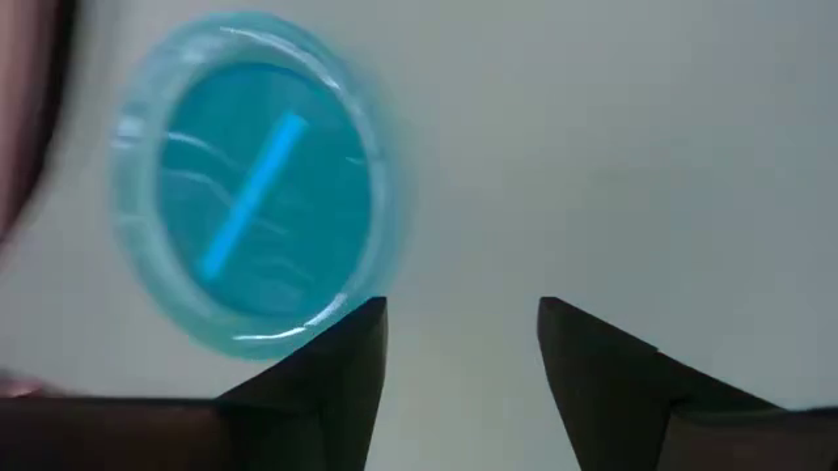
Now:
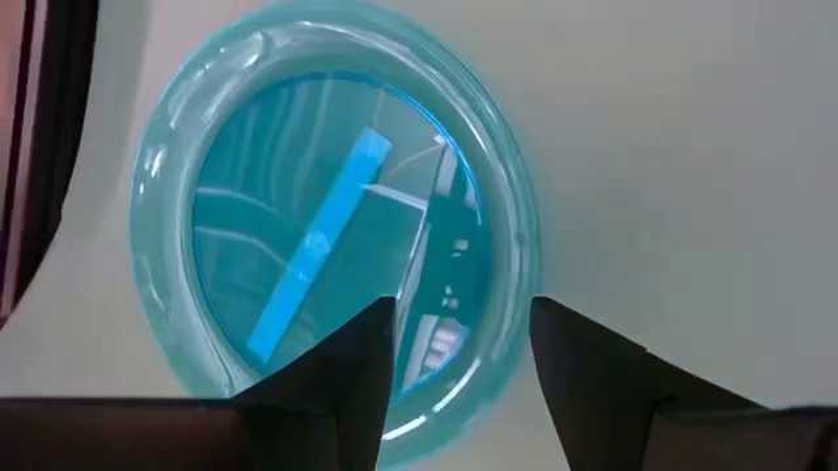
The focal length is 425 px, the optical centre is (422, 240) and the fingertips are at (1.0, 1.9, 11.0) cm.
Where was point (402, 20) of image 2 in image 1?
[306, 34]
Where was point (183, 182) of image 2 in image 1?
[157, 131]
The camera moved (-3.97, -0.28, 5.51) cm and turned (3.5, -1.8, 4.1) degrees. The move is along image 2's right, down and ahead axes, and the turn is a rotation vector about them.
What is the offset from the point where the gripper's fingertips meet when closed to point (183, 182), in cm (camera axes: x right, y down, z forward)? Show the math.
Same point in image 1: (157, 131)
Lens distortion: small, but the point shifts too little to triangulate reliably
Depth ≈ 17.8 cm
Right of the camera = (x − centre x) × depth ÷ focal length = (183 − 422) × 17.8 ÷ 425 = -10.0 cm
Down from the camera = (y − centre y) × depth ÷ focal length = (182 − 240) × 17.8 ÷ 425 = -2.4 cm
From the fingertips = (right, down, depth) − fingertips = (-10.0, -2.4, 17.8) − (1.0, 1.9, 11.0) = (-11.0, -4.3, 6.8) cm
If I closed now, would that point be between the fingertips? no
